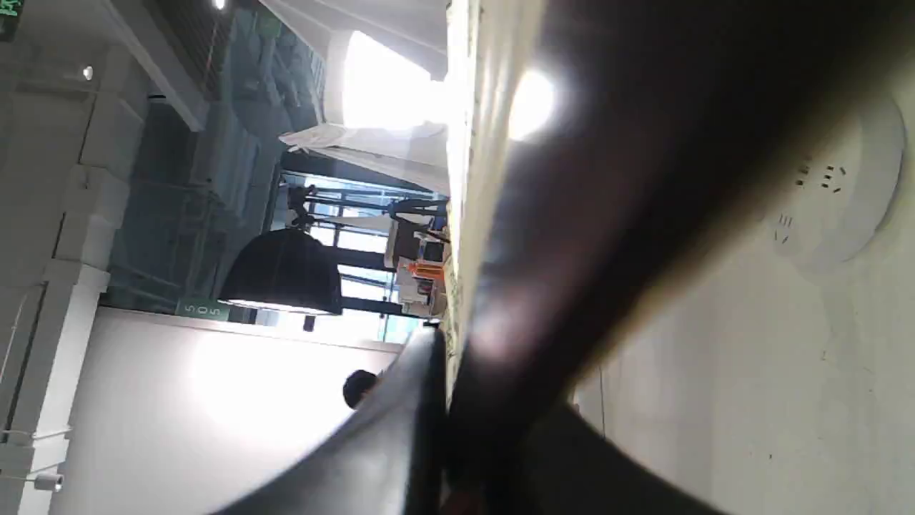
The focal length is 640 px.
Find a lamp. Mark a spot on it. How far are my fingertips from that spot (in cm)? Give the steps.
Where the fingertips would meet: pixel (462, 379), depth ~ 12.1 cm
Lamp: pixel (284, 276), depth ~ 392.8 cm
Ahead = object depth - fingertip depth = 392.8 - 12.1 = 380.7 cm
Right of the fingertips ~ -108.2 cm
Down from the fingertips ~ 30.4 cm
Distance = sqrt(ahead**2 + right**2 + down**2) = sqrt(380.7**2 + (-108.2)**2 + 30.4**2) = 396.9 cm
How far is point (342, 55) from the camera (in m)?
0.258
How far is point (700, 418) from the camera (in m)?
0.647
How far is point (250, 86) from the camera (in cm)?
557.0
